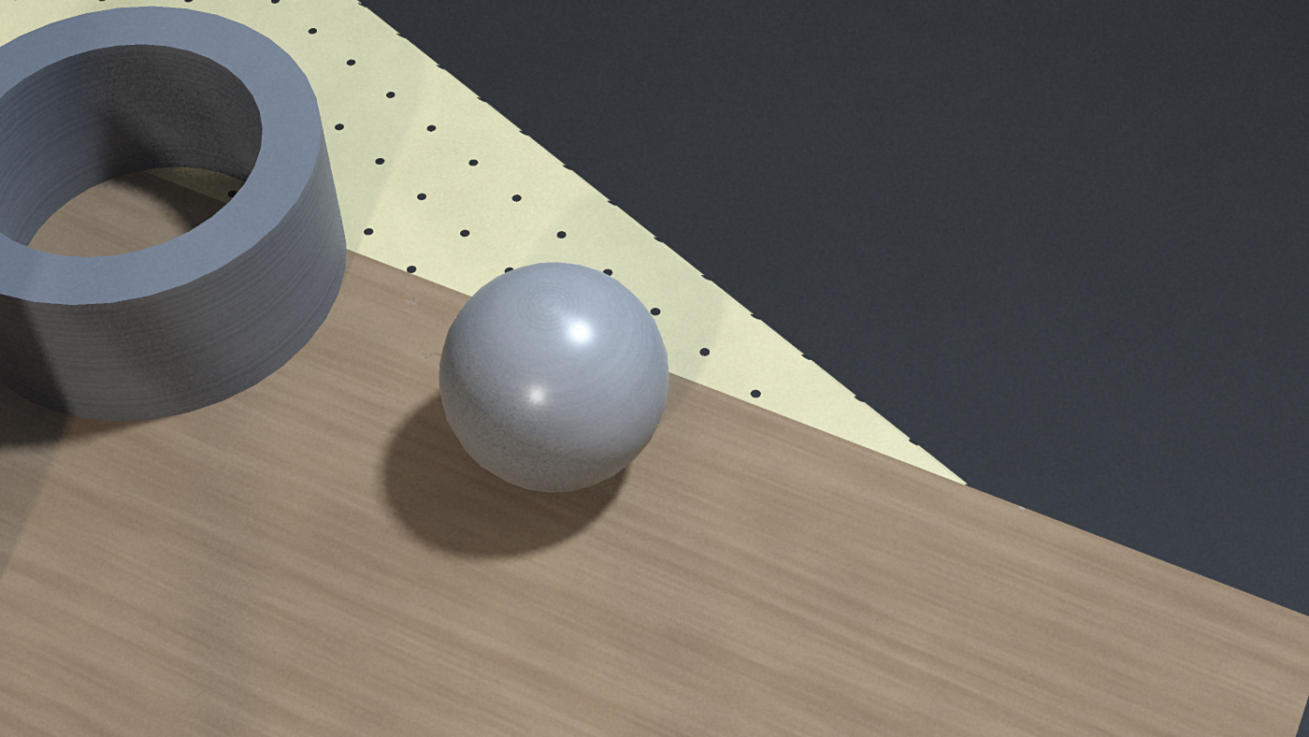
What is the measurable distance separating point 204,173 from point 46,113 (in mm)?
50

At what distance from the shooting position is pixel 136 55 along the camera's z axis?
52.5 cm

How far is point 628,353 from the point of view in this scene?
1.494 feet

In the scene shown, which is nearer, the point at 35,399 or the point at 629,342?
the point at 629,342

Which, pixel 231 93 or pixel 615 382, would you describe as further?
pixel 231 93

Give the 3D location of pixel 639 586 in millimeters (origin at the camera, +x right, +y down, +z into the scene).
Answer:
(-4, 54, 472)

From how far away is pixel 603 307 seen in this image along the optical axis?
17.98 inches

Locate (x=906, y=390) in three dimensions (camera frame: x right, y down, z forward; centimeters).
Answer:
(21.3, 1.9, 163.0)

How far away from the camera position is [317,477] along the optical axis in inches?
19.41

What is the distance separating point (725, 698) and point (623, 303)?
9.7cm

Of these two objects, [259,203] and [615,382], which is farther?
[259,203]

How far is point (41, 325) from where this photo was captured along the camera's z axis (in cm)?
47.5

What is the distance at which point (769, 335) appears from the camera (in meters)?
0.520

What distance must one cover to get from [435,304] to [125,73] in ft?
0.349

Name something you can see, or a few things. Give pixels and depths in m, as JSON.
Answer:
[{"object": "ball", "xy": [553, 377], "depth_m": 0.448}]

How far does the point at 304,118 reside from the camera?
0.504 metres

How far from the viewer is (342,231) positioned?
534 mm

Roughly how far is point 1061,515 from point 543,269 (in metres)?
1.153
